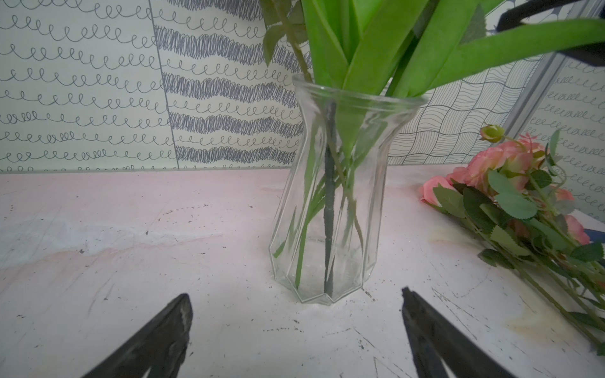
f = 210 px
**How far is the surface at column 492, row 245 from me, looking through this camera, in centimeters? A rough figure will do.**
30 centimeters

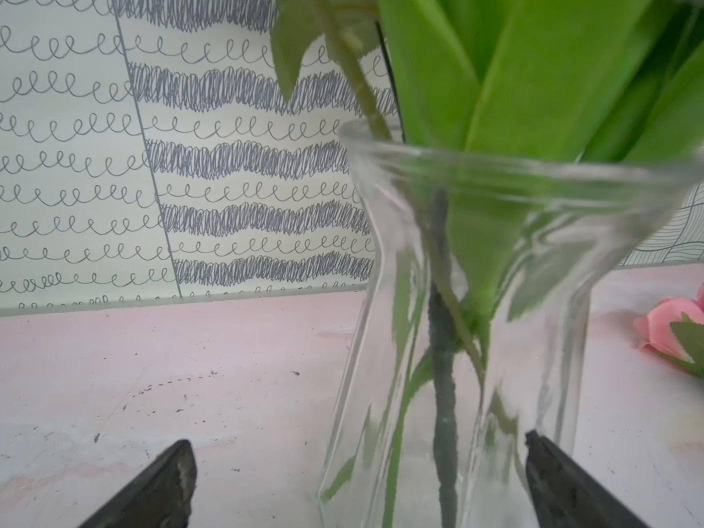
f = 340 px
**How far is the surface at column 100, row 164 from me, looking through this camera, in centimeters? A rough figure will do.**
31 centimeters

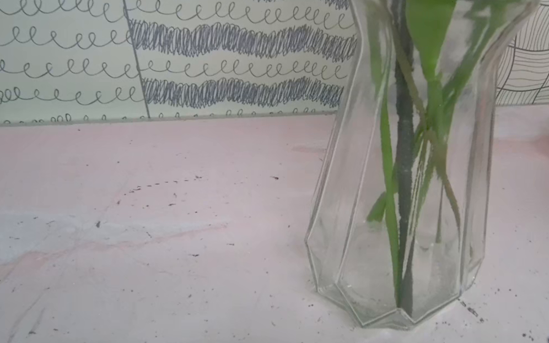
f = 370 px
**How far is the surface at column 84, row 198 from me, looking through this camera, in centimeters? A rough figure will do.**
32 centimeters

